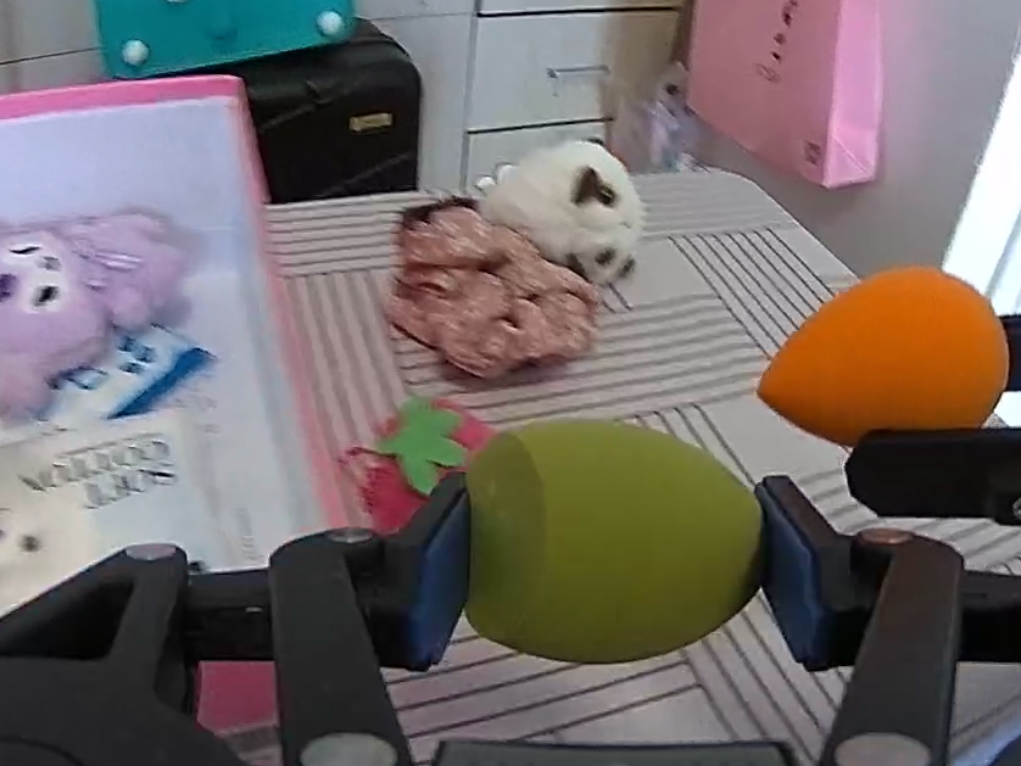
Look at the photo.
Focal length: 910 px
The true width of the white plush animal at (x=574, y=200) is 0.074 m.
Of the lilac plush toy at (x=45, y=294) and the white plush animal at (x=574, y=200), the camera is closer to the lilac plush toy.
The green egg-shaped sponge appears at a camera distance of 0.125 m.
